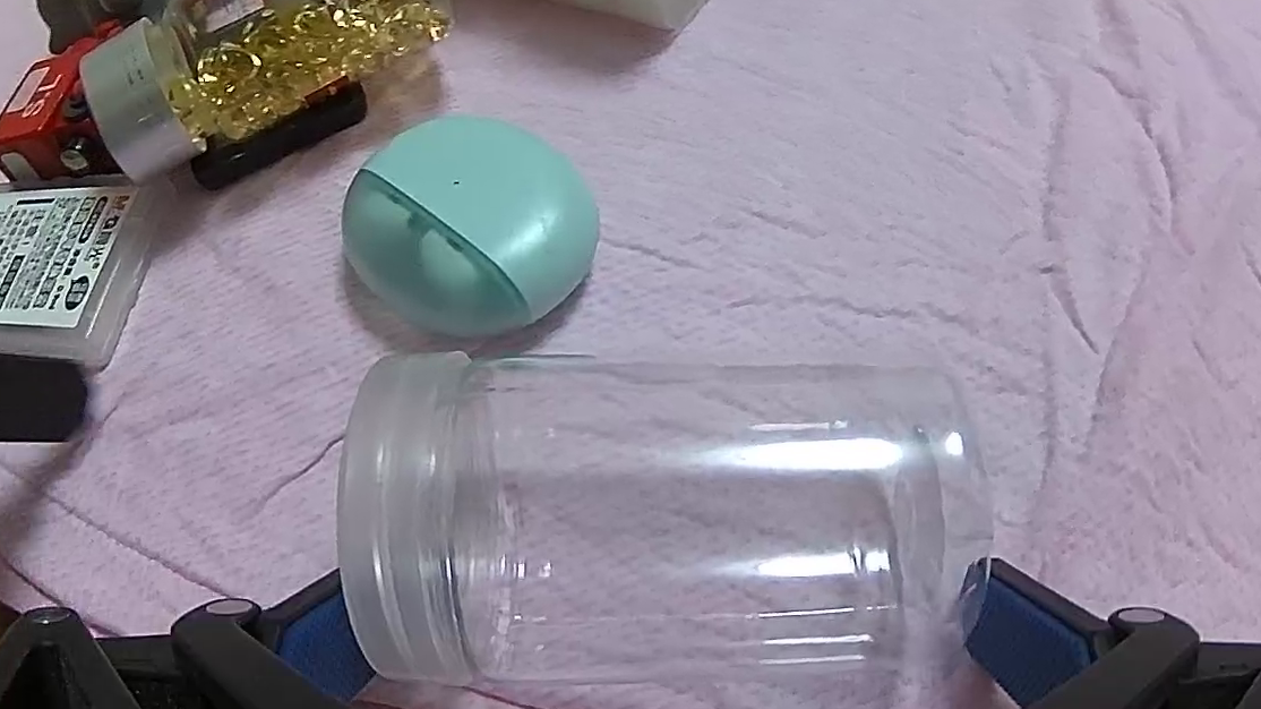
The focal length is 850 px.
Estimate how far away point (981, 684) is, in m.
0.137
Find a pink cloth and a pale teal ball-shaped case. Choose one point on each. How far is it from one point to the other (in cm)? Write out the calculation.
Pink cloth: pixel (1087, 133), depth: about 21.1 cm
Pale teal ball-shaped case: pixel (470, 224), depth: about 16.5 cm
Difference in the image plane: about 15.9 cm
Depth difference = 21.1 - 16.5 = 4.6 cm
Straight-line distance = sqrt(difference in the image plane^2 + depth difference^2) = sqrt(15.9^2 + 4.6^2) = 16.6 cm
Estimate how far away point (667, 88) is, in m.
0.218
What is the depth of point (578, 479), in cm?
12.6
